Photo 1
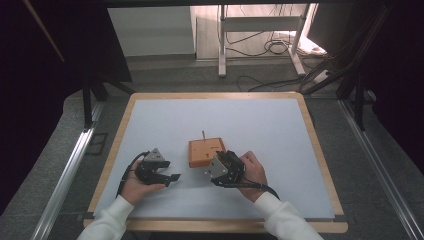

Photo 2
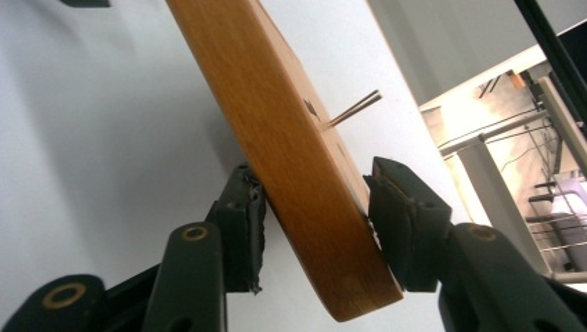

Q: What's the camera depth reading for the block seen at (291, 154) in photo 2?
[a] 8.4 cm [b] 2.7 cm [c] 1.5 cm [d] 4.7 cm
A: [a] 8.4 cm
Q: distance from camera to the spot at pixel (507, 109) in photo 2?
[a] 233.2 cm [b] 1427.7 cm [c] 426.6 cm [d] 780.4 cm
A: [c] 426.6 cm
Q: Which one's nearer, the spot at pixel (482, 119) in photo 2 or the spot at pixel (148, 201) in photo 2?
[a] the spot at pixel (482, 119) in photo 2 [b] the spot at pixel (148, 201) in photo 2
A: [b] the spot at pixel (148, 201) in photo 2
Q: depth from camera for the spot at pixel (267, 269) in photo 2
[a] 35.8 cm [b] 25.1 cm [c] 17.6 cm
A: [c] 17.6 cm
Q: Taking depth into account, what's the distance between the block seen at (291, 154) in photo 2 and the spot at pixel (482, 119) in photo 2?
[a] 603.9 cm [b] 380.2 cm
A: [b] 380.2 cm
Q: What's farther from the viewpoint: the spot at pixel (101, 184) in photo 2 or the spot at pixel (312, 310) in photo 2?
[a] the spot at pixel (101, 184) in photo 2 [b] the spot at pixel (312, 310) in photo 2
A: [b] the spot at pixel (312, 310) in photo 2
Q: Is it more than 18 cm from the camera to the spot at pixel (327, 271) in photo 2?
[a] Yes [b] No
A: [b] No
